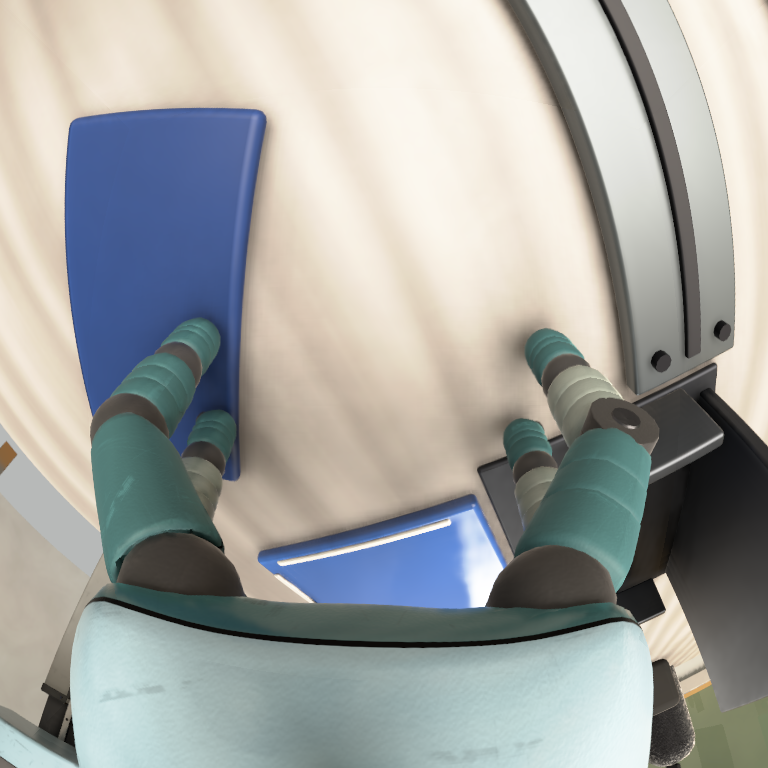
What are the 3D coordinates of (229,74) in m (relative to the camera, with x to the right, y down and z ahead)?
(-0.048, -0.095, 0.082)

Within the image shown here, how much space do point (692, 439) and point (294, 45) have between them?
0.20m

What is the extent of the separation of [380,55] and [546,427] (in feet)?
0.50

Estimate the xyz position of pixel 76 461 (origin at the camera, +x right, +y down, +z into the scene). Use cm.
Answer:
(-18.4, 4.6, 16.9)

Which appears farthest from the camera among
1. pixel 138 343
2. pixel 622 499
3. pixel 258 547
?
pixel 258 547

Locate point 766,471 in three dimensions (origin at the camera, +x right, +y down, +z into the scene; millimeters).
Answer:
(150, 34, 90)

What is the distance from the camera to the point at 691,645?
483 millimetres

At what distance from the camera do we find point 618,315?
122 mm

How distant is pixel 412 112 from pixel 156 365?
0.328 ft

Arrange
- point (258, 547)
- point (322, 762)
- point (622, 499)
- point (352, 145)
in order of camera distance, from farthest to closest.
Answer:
point (258, 547)
point (352, 145)
point (622, 499)
point (322, 762)

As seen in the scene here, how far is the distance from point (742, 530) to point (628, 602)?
16.3 cm

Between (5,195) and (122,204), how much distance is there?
8.4cm

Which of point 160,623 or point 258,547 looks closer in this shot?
point 160,623

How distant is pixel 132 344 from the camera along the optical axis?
12.2 centimetres

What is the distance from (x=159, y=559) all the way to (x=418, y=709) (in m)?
0.04

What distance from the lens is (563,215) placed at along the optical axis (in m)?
0.10

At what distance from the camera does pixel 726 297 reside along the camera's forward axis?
0.10 meters

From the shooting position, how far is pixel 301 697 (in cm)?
2.4

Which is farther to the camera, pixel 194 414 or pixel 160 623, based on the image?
pixel 194 414

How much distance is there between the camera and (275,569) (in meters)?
0.20

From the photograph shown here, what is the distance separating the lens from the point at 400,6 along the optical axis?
71 millimetres

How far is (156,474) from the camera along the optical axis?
0.171ft

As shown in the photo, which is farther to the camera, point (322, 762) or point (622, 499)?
point (622, 499)
